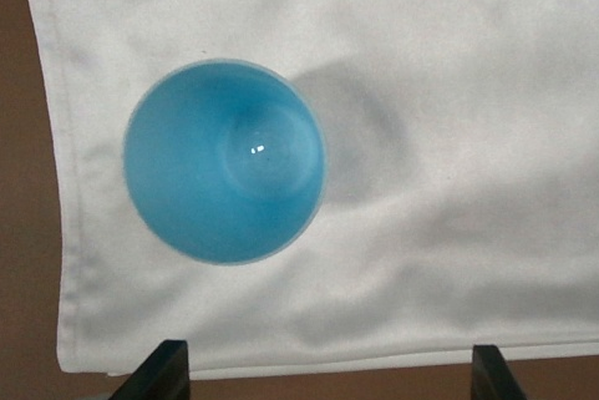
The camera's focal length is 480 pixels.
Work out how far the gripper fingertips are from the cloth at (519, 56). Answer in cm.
The distance from the fingertips to the cloth is 18 cm.
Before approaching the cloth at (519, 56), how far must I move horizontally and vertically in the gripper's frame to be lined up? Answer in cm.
Aligning the claw with the cloth at (519, 56) in the tool frame takes 9 cm to the right and 12 cm up.
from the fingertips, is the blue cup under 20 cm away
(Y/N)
Y
